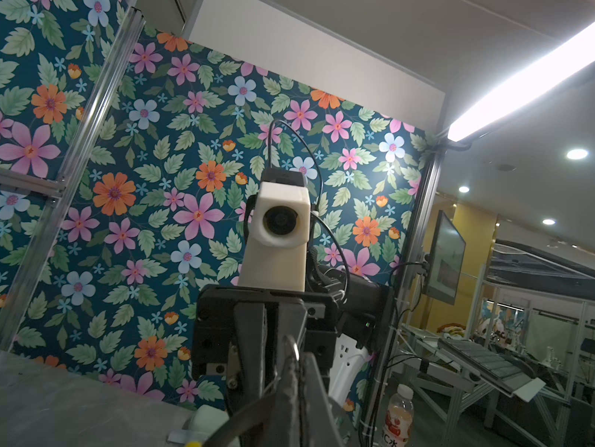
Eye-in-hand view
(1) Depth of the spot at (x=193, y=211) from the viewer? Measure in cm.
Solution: 74.3cm.
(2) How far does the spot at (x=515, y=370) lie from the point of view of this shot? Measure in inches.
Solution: 24.4in.
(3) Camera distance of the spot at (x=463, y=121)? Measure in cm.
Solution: 64.4cm.
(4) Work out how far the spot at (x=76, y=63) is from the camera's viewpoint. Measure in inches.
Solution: 25.7in.
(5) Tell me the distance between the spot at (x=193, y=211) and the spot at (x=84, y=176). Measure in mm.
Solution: 321mm.
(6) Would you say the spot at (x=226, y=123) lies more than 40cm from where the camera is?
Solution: Yep.
